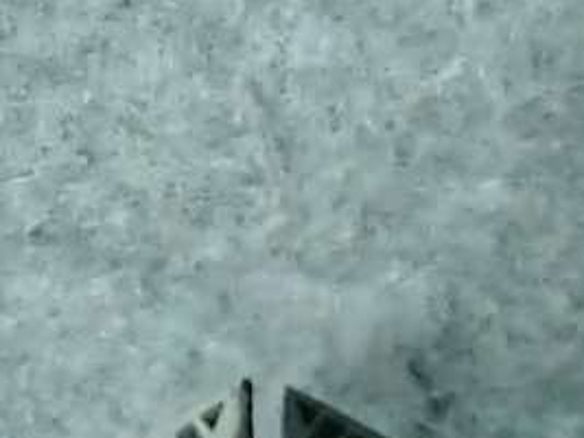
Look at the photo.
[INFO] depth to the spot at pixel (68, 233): 16.3 cm
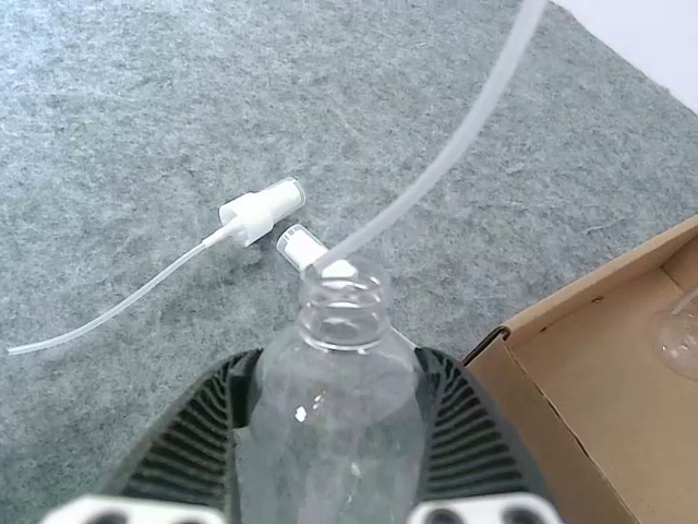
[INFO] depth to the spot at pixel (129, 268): 26.0 cm
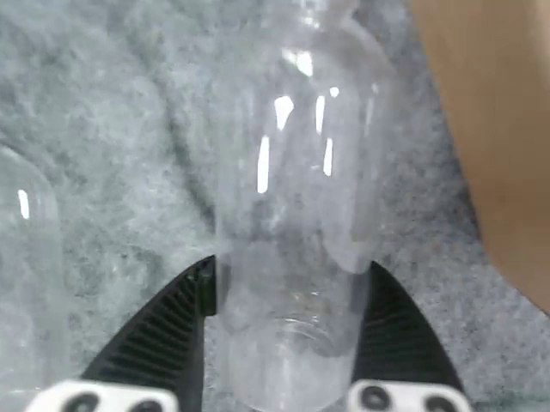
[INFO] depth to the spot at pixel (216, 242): 12.0 cm
